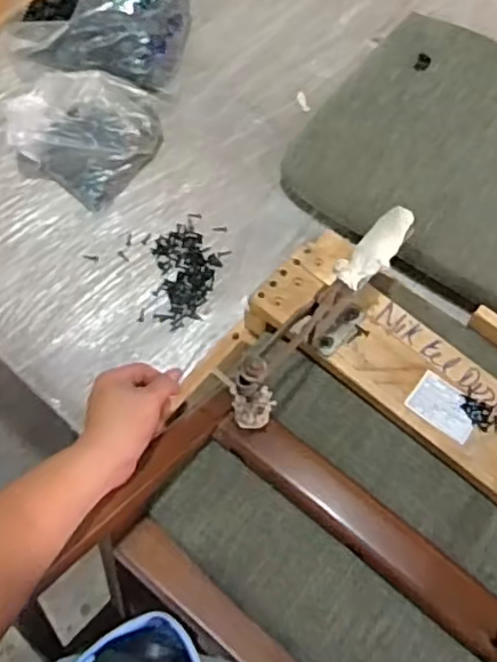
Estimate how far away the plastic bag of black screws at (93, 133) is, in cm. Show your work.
Endpoints: (6, 139), (162, 139)
Real size ≈ 20.6 cm
Size in pixels = 162 - 6 = 156 px
Focal length ≈ 680 px
Distance = focal length × real size / size in pixels = 680 × 20.6 / 156 = 89.8 cm
